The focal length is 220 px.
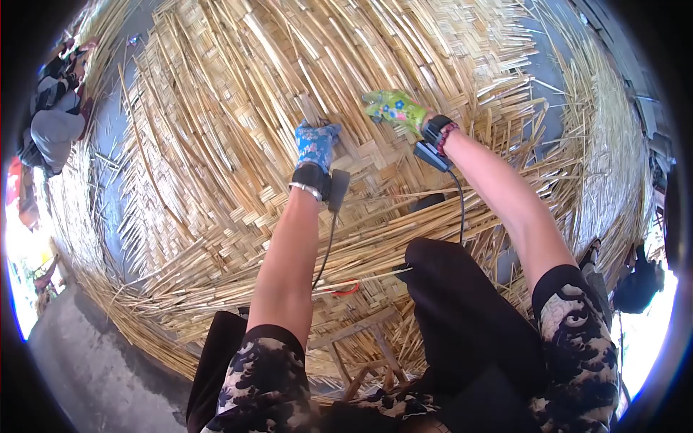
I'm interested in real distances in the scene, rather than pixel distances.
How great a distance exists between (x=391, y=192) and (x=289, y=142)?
0.246m

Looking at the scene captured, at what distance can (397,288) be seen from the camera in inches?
22.94

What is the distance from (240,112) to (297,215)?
329mm

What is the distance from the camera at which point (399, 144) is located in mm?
445

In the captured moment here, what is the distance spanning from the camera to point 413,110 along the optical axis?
302 millimetres

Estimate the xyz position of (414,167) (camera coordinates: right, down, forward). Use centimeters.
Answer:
(15.8, -12.2, 46.4)

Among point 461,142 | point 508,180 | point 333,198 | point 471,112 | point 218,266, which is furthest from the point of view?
point 218,266

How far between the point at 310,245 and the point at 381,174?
25.0 cm

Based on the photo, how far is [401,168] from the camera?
46.4cm

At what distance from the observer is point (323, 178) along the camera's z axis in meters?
0.353

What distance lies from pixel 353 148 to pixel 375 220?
0.554 ft

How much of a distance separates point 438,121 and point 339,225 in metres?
0.314

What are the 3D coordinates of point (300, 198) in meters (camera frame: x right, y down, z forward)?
(-0.060, -0.034, 0.309)

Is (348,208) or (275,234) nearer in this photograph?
(275,234)

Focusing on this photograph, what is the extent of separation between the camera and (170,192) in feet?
1.616

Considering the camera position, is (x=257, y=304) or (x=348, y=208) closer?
(x=257, y=304)

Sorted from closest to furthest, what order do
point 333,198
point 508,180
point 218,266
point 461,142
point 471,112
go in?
point 508,180 < point 461,142 < point 333,198 < point 471,112 < point 218,266

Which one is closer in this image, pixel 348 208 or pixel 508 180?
pixel 508 180

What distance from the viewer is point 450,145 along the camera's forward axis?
0.890 feet

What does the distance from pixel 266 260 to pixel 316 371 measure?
0.760 meters

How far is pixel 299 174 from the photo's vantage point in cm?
32.1

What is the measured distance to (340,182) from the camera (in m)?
0.352

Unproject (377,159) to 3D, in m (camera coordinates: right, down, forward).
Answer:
(0.073, -0.133, 0.456)
